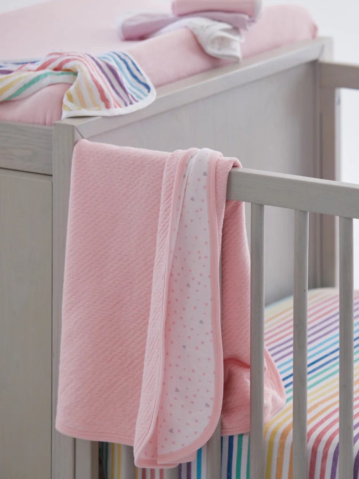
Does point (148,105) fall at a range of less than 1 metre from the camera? No
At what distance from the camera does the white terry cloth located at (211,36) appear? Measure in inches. 97.7 inches
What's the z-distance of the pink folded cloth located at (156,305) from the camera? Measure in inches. 82.0 inches
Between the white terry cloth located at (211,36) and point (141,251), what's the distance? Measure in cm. 54.9 centimetres
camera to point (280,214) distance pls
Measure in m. 2.713 metres
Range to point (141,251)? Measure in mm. 2134 millimetres
